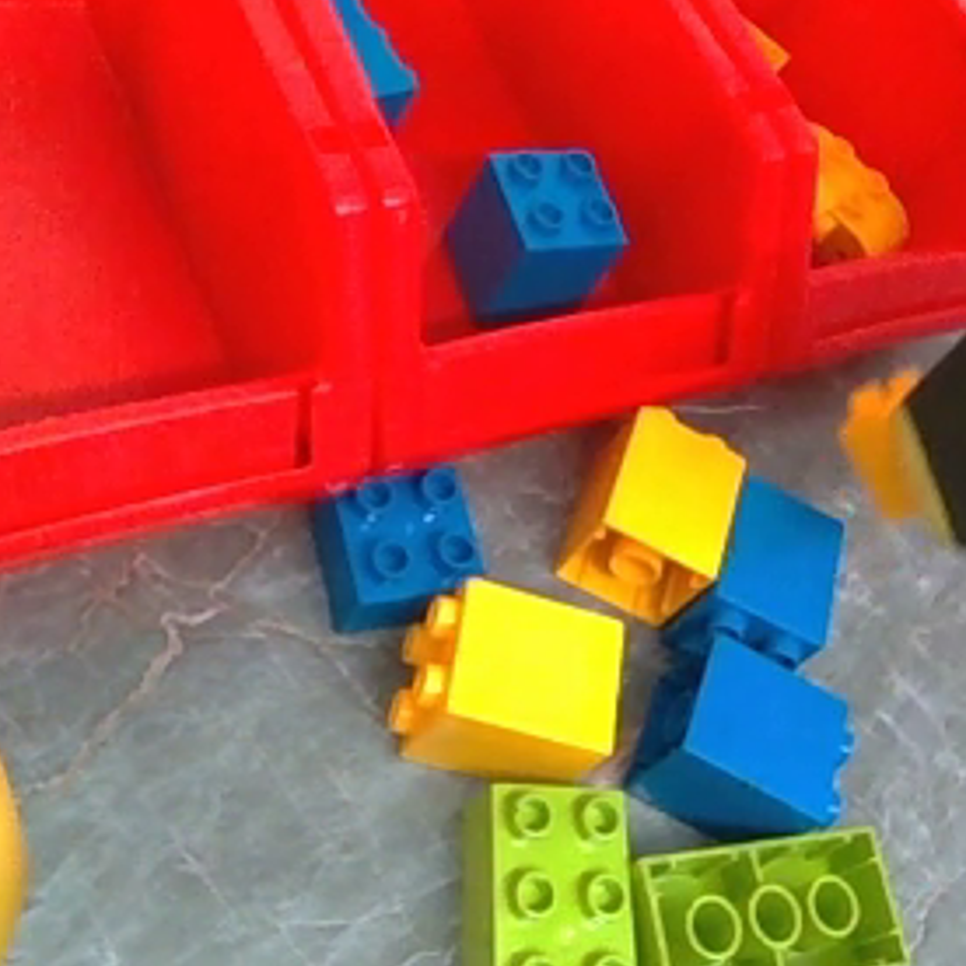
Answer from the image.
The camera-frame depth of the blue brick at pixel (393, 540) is 31.1 centimeters.
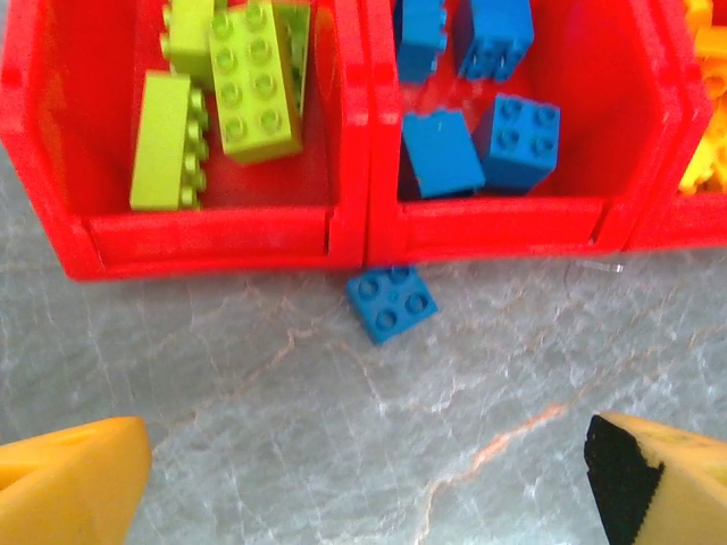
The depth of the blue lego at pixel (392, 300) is 19.9 centimeters.
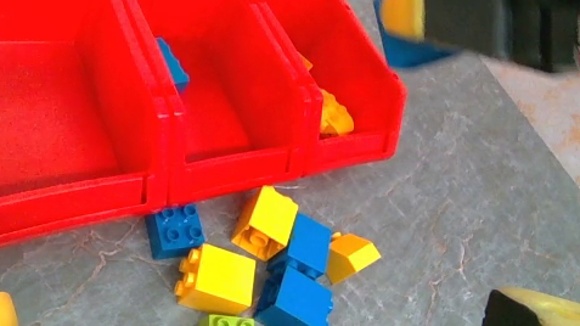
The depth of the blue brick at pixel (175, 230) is 31.6 centimeters.
